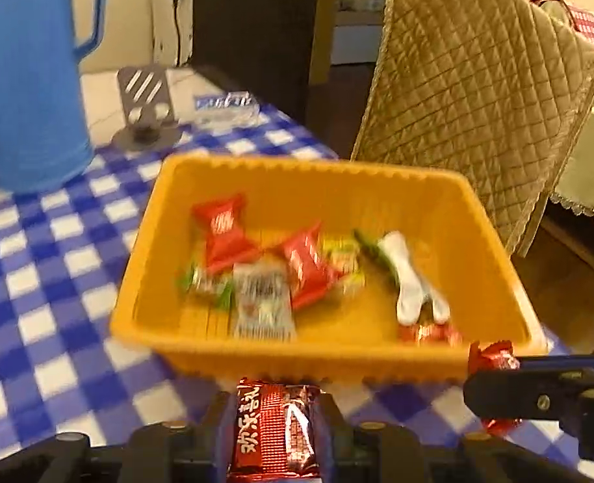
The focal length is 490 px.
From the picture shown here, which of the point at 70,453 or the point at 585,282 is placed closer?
the point at 70,453

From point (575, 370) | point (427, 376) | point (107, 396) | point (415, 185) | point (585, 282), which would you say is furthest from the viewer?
point (585, 282)

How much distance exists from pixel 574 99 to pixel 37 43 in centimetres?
74.0

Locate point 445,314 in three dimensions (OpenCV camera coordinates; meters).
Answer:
(0.113, 0.054, 0.355)

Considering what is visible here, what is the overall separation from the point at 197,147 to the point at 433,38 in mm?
521

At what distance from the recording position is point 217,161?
41.3 centimetres

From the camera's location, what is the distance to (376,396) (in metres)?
0.315

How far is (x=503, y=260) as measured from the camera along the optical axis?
345 mm

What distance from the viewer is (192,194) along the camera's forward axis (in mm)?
418

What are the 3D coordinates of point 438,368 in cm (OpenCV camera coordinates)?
(9.5, 8.3, 30.7)

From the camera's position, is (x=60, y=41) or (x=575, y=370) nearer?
(x=575, y=370)

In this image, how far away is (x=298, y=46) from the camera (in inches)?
40.98

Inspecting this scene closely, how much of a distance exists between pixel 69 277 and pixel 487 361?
1.078ft

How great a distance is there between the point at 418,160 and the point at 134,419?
77.9cm

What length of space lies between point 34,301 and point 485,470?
36.5 centimetres

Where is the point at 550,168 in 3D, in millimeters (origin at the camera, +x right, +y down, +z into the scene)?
(425, -129, 731)

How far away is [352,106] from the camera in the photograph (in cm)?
272.4

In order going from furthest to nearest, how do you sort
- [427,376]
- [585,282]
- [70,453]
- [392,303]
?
[585,282]
[392,303]
[427,376]
[70,453]

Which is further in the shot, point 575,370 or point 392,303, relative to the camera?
point 392,303

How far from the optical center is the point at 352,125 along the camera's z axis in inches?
98.64

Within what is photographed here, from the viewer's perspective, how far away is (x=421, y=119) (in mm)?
889

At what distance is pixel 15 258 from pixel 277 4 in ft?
2.613

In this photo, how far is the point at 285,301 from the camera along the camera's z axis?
1.138ft
